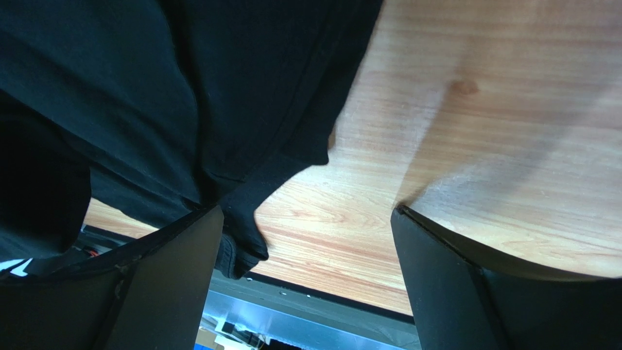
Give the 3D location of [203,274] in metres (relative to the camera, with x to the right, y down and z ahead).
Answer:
(-0.042, 0.040, 0.126)

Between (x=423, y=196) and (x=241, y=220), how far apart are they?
0.410ft

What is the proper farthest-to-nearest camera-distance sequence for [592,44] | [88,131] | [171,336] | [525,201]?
1. [88,131]
2. [525,201]
3. [171,336]
4. [592,44]

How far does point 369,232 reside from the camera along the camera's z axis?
18.0cm

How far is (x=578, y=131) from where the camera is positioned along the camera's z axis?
8.9 centimetres

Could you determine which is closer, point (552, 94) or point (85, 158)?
point (552, 94)

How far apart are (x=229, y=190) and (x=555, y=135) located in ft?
0.46

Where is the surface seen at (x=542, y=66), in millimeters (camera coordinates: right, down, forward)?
(59, -27, 78)

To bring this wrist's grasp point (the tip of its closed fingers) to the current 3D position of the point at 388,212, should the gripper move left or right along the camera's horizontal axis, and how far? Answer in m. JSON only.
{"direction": "right", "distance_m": 0.041}

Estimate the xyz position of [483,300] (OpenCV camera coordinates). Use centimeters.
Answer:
(4.1, 2.9, 7.2)

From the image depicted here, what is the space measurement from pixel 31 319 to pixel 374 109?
3.88 inches

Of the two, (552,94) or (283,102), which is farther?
(283,102)

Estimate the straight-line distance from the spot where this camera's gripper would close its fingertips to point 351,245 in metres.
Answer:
0.07

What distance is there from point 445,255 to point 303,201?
0.09 m

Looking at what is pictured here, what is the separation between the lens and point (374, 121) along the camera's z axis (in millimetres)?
110

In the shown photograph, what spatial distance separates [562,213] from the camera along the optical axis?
11.9 centimetres

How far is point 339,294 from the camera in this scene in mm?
305

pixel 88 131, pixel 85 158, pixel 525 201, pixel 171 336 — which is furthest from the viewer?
pixel 85 158

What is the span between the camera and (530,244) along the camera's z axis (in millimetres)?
141

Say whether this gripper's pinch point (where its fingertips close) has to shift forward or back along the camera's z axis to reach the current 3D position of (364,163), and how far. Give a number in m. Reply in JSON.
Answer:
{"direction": "back", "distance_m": 0.019}

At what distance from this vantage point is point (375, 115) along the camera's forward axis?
4.23 inches

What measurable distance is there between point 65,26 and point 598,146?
176 mm

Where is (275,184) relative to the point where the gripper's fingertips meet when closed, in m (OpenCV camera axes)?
(-0.016, -0.012, 0.012)

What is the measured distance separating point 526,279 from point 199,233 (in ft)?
0.34

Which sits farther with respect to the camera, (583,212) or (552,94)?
(583,212)

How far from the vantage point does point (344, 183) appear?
146 millimetres

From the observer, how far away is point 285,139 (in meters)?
0.12
